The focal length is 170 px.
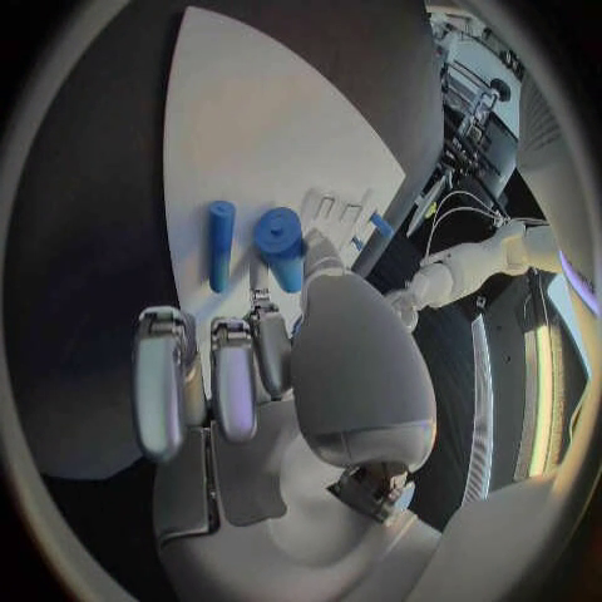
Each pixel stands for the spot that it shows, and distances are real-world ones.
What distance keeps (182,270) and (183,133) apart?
6.7cm

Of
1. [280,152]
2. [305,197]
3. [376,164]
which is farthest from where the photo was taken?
[376,164]

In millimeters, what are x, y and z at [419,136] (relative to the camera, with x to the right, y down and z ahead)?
(225, -241, 202)

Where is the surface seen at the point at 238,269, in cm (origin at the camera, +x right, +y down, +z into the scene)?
(-4.9, -2.1, 13.6)

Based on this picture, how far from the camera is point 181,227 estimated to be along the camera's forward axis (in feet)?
0.254

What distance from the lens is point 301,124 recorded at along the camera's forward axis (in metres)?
0.086

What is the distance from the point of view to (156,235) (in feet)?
0.230

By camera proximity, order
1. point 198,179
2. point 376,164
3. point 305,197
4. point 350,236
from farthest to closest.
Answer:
point 350,236
point 376,164
point 305,197
point 198,179

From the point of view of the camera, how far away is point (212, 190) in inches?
3.08

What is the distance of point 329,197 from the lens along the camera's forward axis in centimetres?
13.7

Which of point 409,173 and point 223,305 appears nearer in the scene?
point 223,305

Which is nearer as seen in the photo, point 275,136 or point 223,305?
point 275,136

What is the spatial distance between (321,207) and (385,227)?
16.6 centimetres

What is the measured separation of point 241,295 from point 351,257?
26.0cm

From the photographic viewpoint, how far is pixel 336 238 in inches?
7.64

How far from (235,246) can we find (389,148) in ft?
0.723

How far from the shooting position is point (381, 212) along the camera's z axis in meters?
0.311

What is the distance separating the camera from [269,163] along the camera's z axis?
9.2 centimetres

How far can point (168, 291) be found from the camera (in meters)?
0.098

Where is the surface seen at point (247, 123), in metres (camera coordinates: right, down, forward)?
(-0.025, -0.073, 0.066)

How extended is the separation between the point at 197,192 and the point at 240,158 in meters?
0.027

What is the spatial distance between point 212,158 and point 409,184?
467 millimetres

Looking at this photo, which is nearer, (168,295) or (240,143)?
(240,143)
